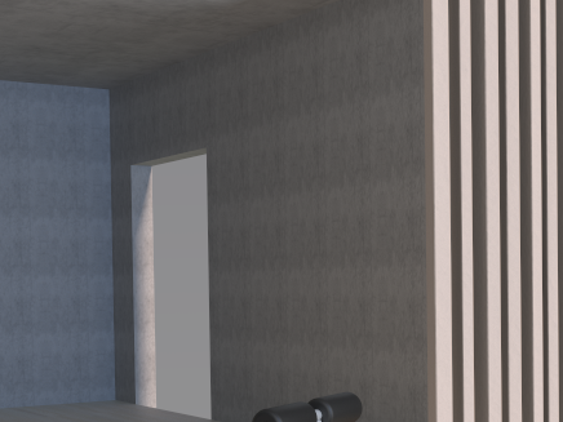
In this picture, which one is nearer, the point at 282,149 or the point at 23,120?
the point at 282,149

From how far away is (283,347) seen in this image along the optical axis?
771 cm

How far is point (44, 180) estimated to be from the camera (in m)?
10.1

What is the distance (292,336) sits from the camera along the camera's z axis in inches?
299

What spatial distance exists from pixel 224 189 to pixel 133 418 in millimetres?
1917

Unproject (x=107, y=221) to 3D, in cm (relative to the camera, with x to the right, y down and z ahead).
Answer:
(-154, 10, 1032)

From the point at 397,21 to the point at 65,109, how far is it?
171 inches

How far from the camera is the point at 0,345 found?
9.77m

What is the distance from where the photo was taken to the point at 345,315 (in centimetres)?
706

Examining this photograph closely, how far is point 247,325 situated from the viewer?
8.15 meters

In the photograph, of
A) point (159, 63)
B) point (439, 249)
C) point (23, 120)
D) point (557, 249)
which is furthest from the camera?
point (23, 120)

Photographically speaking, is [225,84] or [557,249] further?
[225,84]

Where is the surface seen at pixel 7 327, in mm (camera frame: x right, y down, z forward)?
(-2321, 991, 9806)

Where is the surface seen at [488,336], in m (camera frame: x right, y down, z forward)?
(0.21, 0.13, 1.14)

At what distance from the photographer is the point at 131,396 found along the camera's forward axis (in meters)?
9.94

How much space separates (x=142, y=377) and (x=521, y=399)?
896cm

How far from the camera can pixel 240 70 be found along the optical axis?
27.2ft

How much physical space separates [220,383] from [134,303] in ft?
5.56

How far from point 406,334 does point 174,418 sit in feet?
9.27

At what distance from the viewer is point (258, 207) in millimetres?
8029

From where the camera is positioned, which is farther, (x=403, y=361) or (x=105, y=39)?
(x=105, y=39)

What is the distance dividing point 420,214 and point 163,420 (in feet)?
10.5

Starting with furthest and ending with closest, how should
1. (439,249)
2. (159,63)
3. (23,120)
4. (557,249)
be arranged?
(23,120)
(159,63)
(557,249)
(439,249)
